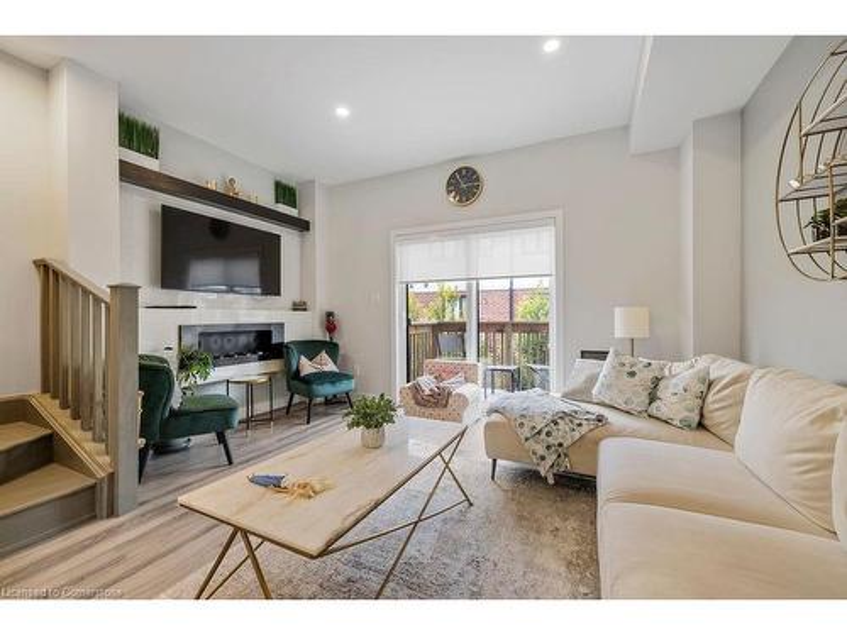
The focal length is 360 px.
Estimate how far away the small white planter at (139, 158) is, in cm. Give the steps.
Edge pixels: (118, 152), (160, 166)
Actual size ≈ 38.0 cm
Size in the image = sqrt((160 - 118)^2 + (166 - 152)^2) = 44 px
Depth = focal length * actual size / size in the image = 360 * 38.0 / 44 = 310.9 cm
